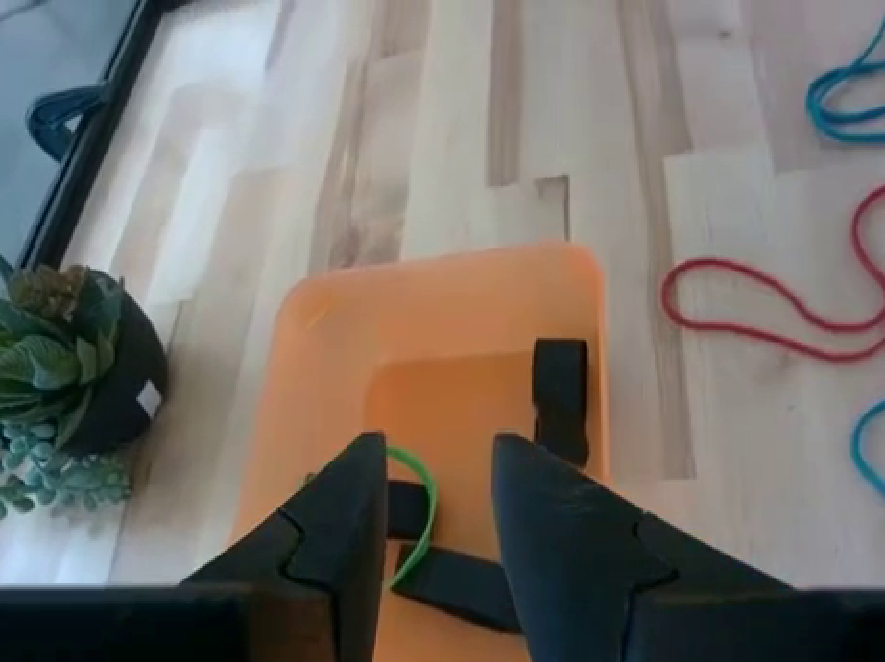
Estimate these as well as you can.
**If the gripper must move toward the potted plant, should it shift right or left in the camera image?**
left

**Is the potted plant lost if only the right half of the frame is kept?**
yes

